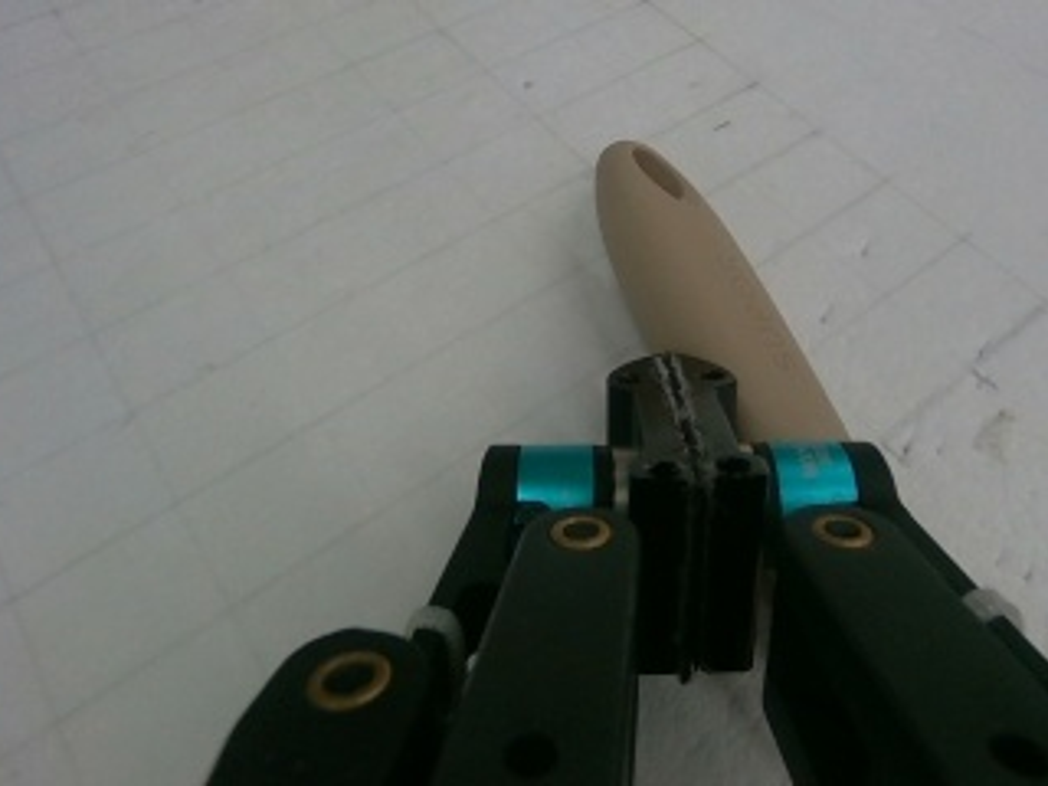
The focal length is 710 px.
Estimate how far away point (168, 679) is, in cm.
9.4
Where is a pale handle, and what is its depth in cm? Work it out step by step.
Pixel: (702, 302)
Endpoints: (645, 341), (754, 276)
Size in the image = √((754 - 645)² + (341 - 276)²) = 127 px
Physical size ≈ 1.9 cm
Distance = focal length × physical size / size in the image = 710 × 1.9 / 127 = 10.6 cm
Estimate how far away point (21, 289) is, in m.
0.126
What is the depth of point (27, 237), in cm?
13.2
